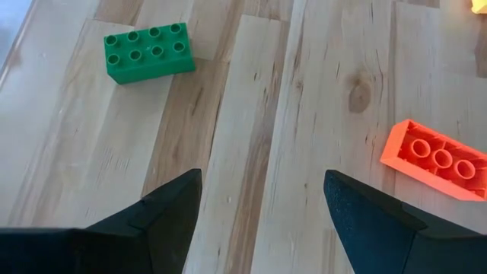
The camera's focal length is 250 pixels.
> If you cut out the orange block seen at (423,153) and the green block seen at (148,53) and pasted them in a row keeping their left-to-right order, which would be leftmost, the orange block seen at (423,153) or the green block seen at (148,53)?
[a] the green block
[b] the orange block
a
> Seen from the wrist camera, should the robot steer its gripper right or left to approach the orange block seen at (423,153)?
[a] left
[b] right
b
> If you index the photo as a matrix with rows counted from the top, does the orange block seen at (423,153) sit in a later row than the green block seen at (148,53)?
[a] no
[b] yes
b
